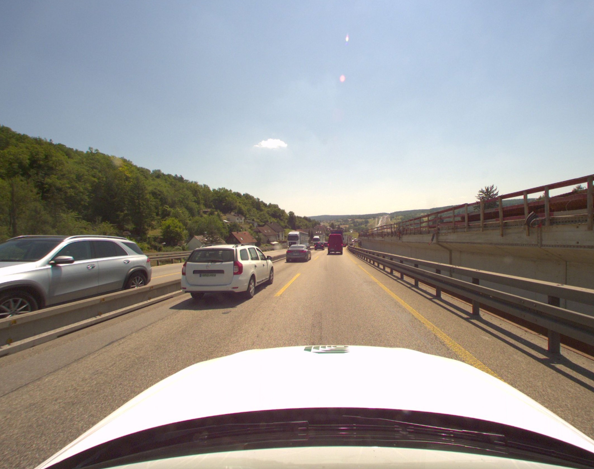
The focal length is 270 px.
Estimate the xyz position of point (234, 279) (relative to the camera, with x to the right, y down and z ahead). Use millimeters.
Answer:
(-1442, 1064, 6647)

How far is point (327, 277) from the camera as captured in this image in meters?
11.9

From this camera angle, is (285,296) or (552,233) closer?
(285,296)

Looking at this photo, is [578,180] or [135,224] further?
[135,224]

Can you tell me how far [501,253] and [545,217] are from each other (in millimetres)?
4784

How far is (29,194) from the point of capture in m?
52.2

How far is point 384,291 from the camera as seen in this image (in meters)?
8.28

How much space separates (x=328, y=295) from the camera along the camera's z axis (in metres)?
7.96

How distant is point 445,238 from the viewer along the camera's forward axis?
1882 centimetres

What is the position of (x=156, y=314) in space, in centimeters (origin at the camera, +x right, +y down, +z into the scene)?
(-308, 175, 634)

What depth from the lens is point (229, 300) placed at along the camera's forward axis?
7493 mm

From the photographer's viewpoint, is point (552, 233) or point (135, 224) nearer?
point (552, 233)

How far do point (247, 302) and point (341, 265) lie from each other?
487 inches

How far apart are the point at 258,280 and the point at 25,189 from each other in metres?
65.3

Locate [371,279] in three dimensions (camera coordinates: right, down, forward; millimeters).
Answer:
(3226, 1875, 11255)

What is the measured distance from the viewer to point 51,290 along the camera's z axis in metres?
5.89

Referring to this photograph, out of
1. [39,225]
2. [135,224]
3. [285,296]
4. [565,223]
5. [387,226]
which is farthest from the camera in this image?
[135,224]

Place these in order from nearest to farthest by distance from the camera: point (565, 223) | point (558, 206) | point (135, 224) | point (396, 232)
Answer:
1. point (565, 223)
2. point (558, 206)
3. point (396, 232)
4. point (135, 224)

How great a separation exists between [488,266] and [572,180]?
816 cm

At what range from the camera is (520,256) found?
12730 millimetres

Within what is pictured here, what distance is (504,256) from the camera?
14.0 metres

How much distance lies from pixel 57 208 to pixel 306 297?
65.5m

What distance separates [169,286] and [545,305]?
8510 millimetres
